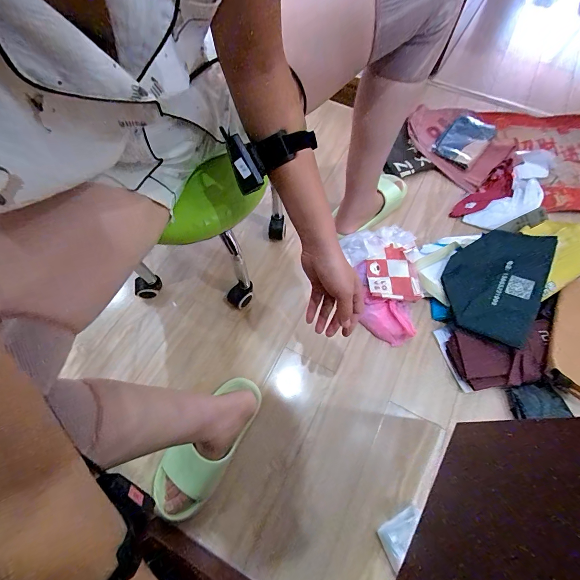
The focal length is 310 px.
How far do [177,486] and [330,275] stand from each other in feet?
1.535

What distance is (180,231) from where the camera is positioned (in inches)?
19.97

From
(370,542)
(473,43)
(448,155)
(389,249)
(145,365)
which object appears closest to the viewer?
(370,542)

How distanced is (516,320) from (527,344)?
0.178ft

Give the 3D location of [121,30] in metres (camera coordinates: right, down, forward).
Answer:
(-0.109, -0.168, 0.200)

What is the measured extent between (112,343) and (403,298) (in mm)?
664

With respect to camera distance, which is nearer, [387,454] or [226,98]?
[226,98]

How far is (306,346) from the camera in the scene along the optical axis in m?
0.701

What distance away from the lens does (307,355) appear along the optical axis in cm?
69.5

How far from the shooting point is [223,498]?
1.951ft

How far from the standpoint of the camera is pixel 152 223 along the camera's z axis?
1.435 ft

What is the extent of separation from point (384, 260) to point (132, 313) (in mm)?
610

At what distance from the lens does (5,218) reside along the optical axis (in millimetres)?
282

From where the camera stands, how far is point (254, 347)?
70.7 cm

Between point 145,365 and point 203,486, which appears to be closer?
point 203,486

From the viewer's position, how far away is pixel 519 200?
0.809 meters

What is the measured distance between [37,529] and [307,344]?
1.746 ft

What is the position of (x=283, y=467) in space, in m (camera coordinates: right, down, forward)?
(-0.012, 0.352, 0.613)

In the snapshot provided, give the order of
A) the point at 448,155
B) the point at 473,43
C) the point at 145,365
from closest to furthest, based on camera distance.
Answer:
the point at 145,365 → the point at 448,155 → the point at 473,43

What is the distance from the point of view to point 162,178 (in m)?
0.445

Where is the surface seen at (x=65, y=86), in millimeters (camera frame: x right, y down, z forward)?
(-141, -128, 195)

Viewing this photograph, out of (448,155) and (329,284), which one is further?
(448,155)

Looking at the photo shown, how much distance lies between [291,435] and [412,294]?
397 mm
